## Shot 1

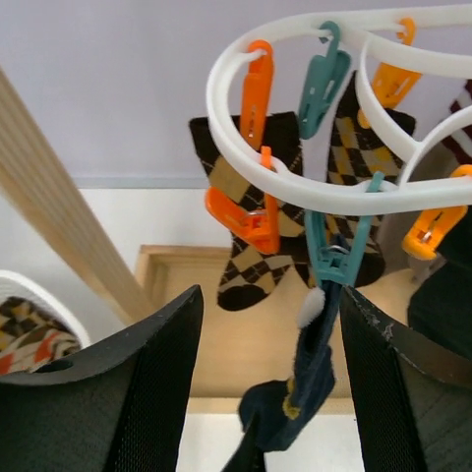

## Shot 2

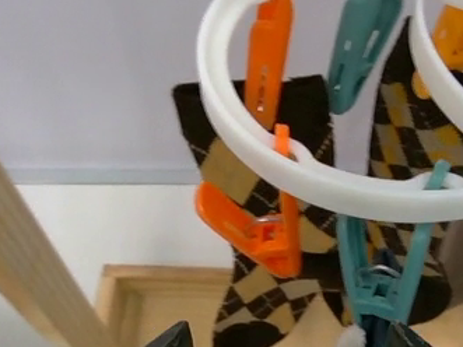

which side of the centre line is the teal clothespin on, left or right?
Right

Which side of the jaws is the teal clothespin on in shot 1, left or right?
Right

